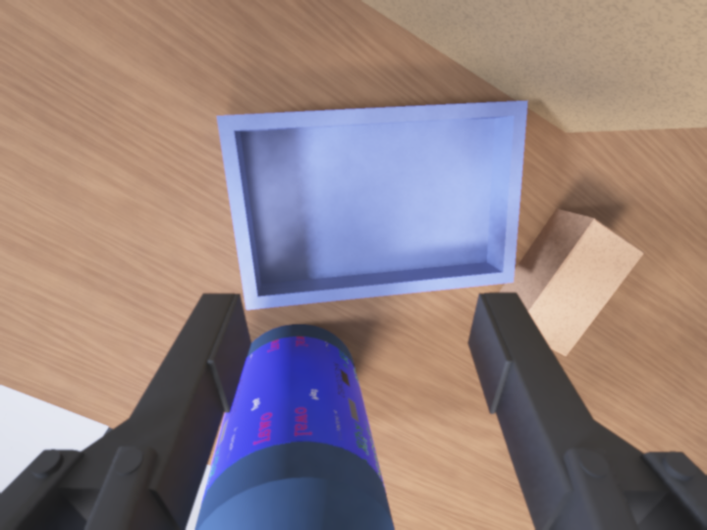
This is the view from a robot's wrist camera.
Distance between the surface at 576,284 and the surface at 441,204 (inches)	3.1
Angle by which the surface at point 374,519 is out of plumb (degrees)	35
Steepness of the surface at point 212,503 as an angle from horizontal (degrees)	90
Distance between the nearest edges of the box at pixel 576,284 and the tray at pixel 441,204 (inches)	0.5
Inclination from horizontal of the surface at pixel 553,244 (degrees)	90
